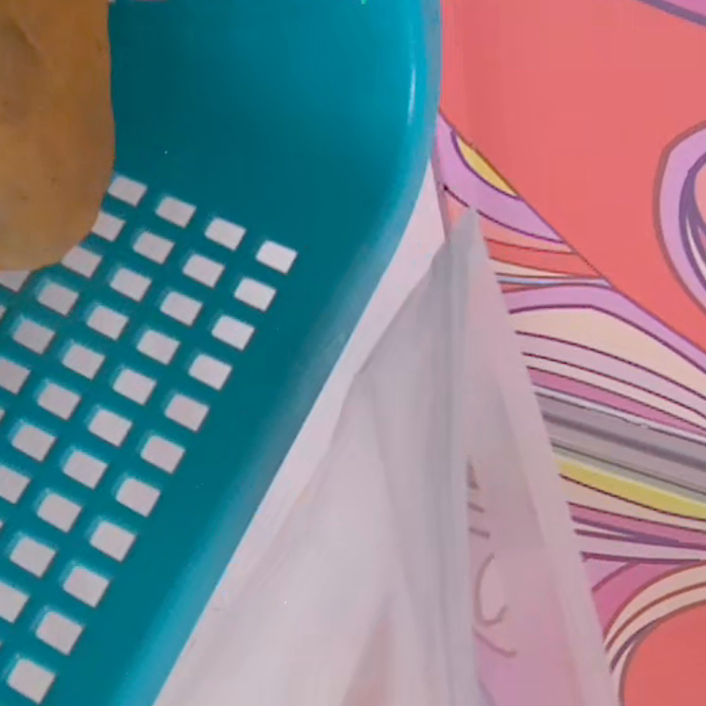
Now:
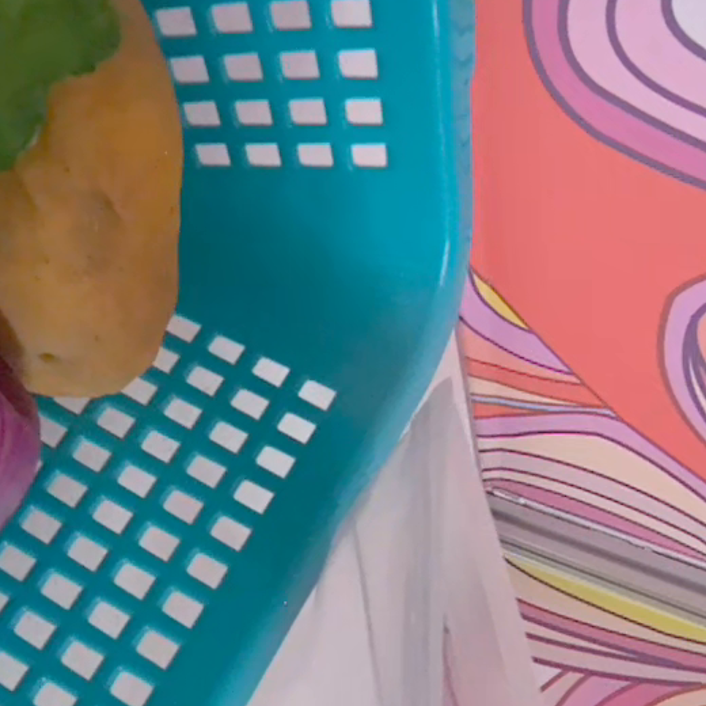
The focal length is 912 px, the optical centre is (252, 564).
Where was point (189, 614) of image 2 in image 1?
[145, 502]
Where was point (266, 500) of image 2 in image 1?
[224, 375]
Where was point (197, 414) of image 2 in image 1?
[146, 285]
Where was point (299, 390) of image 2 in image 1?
[256, 253]
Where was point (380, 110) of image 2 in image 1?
out of view
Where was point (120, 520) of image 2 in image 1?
[67, 405]
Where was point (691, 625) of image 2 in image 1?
[688, 501]
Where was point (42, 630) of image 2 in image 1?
out of view
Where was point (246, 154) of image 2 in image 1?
out of view
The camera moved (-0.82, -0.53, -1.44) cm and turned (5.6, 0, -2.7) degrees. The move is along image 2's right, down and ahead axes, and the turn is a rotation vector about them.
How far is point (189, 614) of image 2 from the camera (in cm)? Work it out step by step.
Same point in image 1: (145, 502)
Lens distortion: small
With the camera's turn undone = (145, 502) rotated by (-5.6, 0, 2.7) degrees = (146, 586)
Shift in x = 146 - 189 = -43 px
Pixels from centre = 146 - 252 = -106 px
Depth = (focal length * move right - pixels from centre * move ahead) / shift = (912 * (-0.82) - (-106) * (-1.44)) / (-43) = (-747.84 - 152.64) / (-43) = -900.48 / (-43) = 20.9 cm
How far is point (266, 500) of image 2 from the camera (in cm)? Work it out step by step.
Same point in image 1: (224, 375)
Lens distortion: small, but non-square pixels can throw off triangulation
Depth by eye ~ 22.0 cm
